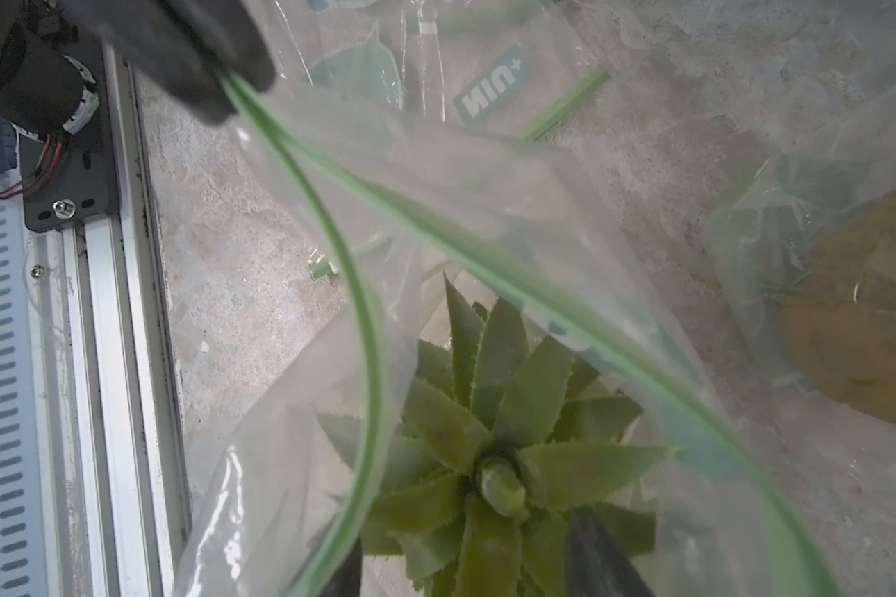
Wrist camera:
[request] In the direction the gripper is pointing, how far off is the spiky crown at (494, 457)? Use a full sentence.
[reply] The forward distance from the fingertips along the gripper's axis to the spiky crown at (494, 457) is 2.3 centimetres.
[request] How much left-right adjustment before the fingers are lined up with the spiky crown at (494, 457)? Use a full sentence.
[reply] Seen from the wrist camera, the spiky crown at (494, 457) is offset from the fingertips by 0.7 centimetres to the right.
